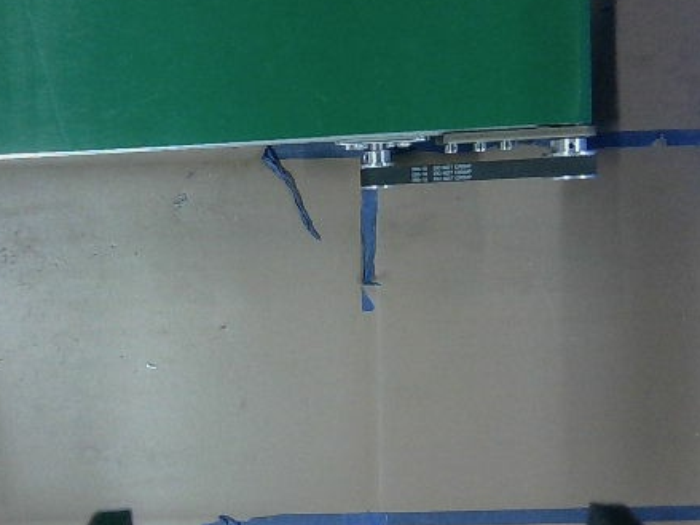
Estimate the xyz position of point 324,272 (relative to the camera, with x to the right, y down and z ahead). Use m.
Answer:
(-0.016, 0.006, 0.466)

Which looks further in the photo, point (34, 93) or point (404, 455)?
point (404, 455)

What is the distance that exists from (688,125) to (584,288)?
116mm

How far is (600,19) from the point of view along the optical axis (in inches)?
17.94

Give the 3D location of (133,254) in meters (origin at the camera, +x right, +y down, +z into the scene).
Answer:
(-0.136, -0.005, 0.459)

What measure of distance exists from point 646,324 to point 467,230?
0.128m

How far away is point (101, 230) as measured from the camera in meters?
0.457

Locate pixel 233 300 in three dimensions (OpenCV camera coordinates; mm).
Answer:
(-74, 24, 466)

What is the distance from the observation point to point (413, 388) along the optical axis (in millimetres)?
478

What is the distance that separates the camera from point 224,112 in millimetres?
382

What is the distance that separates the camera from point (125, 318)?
464 mm

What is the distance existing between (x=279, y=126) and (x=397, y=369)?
179mm

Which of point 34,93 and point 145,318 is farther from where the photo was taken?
point 145,318

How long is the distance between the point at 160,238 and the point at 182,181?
0.127 feet

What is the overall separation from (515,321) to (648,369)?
9.0 centimetres

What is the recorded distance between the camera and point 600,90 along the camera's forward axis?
46.1 cm

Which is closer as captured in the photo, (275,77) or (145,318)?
(275,77)

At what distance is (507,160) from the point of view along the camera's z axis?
396 millimetres

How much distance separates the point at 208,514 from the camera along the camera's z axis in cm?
48.2

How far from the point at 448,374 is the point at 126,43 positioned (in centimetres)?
27.5

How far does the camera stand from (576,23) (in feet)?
1.263
